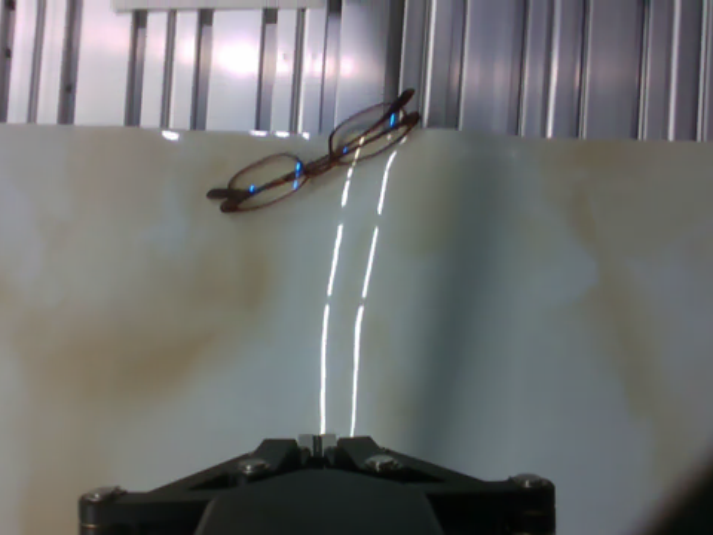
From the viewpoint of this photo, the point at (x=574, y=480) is 42.7 centimetres away.
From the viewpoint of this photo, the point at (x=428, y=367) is 42.0 centimetres away.
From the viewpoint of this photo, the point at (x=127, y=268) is 40.4 centimetres away.
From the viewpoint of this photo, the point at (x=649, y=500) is 43.2 centimetres away.
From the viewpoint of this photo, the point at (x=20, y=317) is 39.8 centimetres away.
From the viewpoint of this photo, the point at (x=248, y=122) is 41.4 centimetres away.
